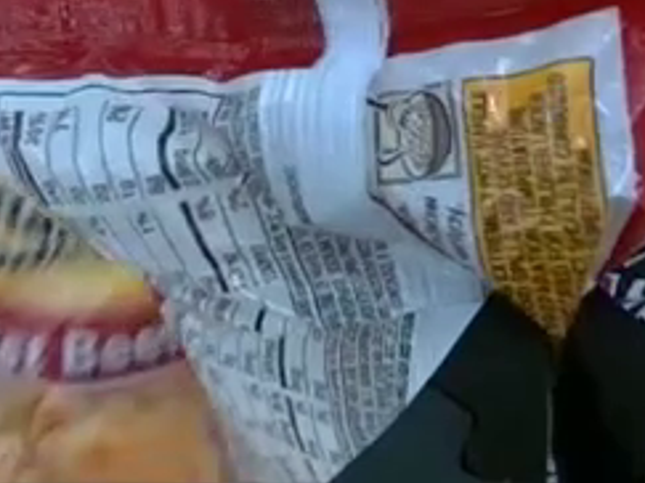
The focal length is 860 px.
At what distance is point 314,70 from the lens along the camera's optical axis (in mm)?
93

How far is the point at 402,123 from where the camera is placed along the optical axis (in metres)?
0.088

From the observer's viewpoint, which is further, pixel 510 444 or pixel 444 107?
pixel 444 107

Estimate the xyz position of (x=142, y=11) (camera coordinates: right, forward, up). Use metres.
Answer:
(-0.020, 0.101, 0.027)

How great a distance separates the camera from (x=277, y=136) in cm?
9.3

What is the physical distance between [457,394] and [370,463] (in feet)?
0.042

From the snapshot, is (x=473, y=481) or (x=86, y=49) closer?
(x=473, y=481)

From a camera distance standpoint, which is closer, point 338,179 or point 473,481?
point 473,481

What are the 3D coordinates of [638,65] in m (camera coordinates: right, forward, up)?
(0.032, 0.082, 0.018)

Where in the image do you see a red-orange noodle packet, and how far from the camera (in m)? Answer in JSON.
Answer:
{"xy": [364, 139], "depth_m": 0.089}

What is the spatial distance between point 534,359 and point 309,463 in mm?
43

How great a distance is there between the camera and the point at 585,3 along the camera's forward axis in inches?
3.33

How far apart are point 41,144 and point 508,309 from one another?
0.186 ft

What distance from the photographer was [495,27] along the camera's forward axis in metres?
0.087

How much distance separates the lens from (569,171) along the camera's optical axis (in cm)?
8.2

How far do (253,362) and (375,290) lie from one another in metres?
0.021

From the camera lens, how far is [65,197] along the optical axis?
0.106 metres

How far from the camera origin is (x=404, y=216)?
0.294 ft
